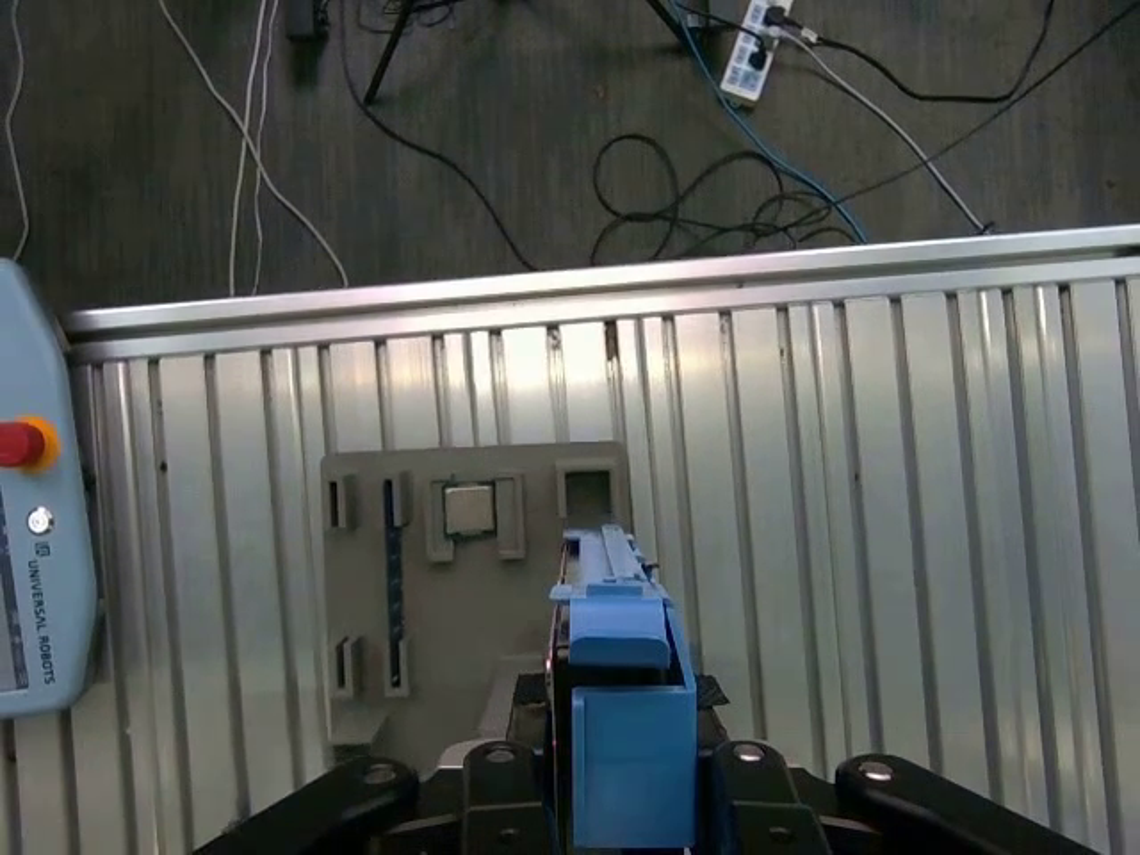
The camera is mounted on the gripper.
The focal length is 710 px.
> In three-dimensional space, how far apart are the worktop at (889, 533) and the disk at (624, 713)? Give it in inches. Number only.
16.9
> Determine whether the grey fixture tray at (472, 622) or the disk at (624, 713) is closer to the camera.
disk
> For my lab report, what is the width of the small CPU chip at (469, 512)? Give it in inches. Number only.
1.3
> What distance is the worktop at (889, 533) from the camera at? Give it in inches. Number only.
19.3
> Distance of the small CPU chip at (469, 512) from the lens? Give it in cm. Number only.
47.0
